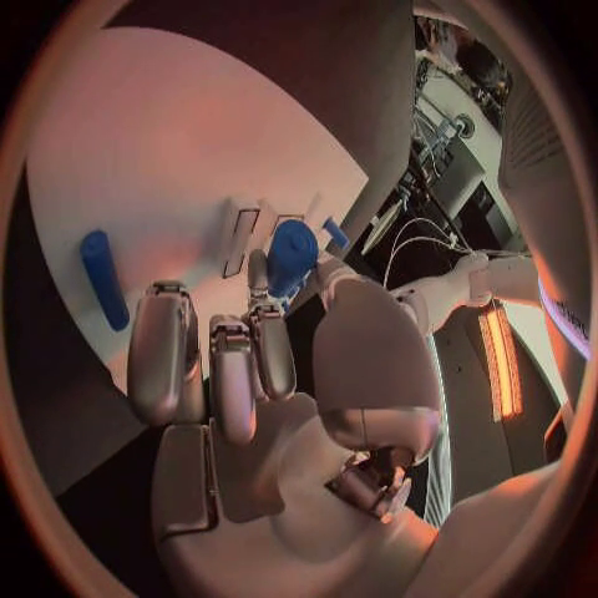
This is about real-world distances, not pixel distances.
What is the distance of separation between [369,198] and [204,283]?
0.432 m

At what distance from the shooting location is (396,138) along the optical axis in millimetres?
246

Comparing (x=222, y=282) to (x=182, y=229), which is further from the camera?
(x=222, y=282)

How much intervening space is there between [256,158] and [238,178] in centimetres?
1.6

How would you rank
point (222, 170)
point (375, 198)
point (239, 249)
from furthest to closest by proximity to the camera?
point (375, 198)
point (239, 249)
point (222, 170)

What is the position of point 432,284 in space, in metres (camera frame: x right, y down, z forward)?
(0.326, -0.027, 0.319)

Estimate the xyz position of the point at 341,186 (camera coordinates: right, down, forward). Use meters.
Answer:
(0.068, -0.131, 0.218)

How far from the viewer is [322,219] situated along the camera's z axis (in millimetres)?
235

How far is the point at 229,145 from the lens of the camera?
0.251ft

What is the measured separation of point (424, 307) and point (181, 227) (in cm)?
42.6

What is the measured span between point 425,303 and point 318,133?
357mm

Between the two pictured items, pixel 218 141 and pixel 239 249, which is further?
pixel 239 249

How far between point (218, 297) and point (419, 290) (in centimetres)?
39.5

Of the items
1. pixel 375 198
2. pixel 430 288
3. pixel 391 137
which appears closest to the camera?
pixel 391 137

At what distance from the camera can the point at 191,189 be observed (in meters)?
0.077

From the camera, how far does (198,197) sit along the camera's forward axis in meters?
0.084

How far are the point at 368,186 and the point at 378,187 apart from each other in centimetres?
9.8

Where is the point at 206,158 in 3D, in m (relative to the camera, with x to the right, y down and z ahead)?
(-0.048, -0.061, 0.072)

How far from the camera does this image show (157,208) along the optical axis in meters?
0.067

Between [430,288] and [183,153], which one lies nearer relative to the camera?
[183,153]

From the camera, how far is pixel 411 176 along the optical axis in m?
0.593

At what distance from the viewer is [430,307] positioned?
1.016 ft

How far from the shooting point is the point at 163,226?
76mm
